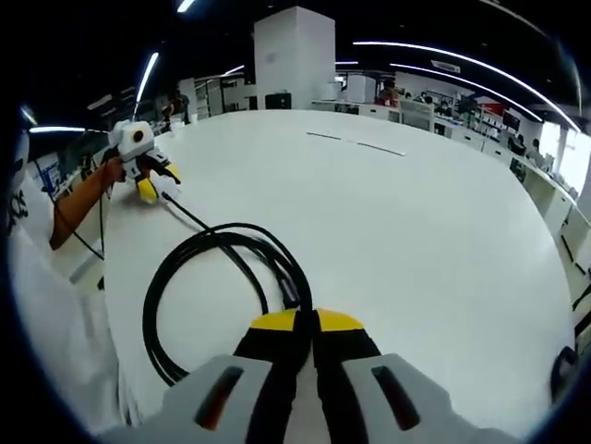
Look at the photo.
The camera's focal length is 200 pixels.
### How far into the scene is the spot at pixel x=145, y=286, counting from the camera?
It's about 13.7 centimeters away.

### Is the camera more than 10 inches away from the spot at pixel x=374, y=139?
Yes

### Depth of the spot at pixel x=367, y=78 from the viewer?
187.0 centimeters, roughly.

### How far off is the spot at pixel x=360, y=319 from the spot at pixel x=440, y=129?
Around 269.1 centimeters.

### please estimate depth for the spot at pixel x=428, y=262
It's roughly 15.8 centimeters from the lens.

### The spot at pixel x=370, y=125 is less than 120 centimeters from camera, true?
Yes

